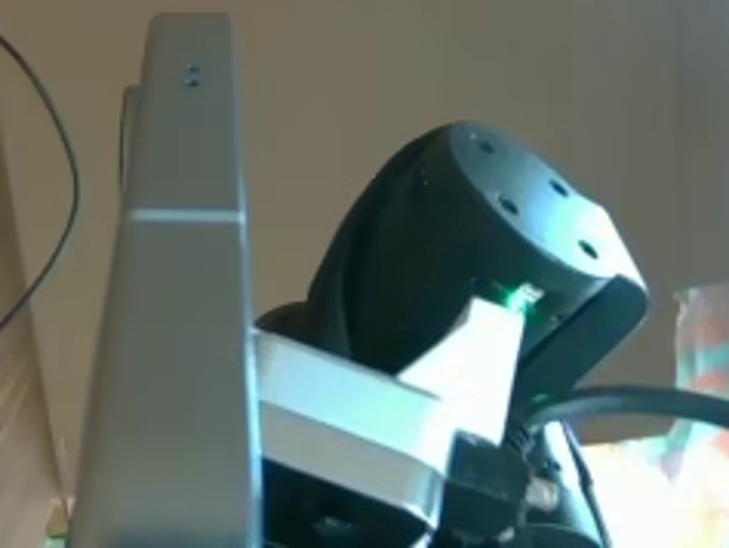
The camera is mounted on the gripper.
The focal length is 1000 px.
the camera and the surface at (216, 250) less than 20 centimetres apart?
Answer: yep
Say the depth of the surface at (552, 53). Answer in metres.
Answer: 0.960 metres
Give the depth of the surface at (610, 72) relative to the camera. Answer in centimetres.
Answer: 97.0 centimetres
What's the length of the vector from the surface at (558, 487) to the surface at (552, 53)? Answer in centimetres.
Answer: 70.7 centimetres
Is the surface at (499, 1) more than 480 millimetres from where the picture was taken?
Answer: yep
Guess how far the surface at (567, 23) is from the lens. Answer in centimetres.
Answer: 95.5 centimetres
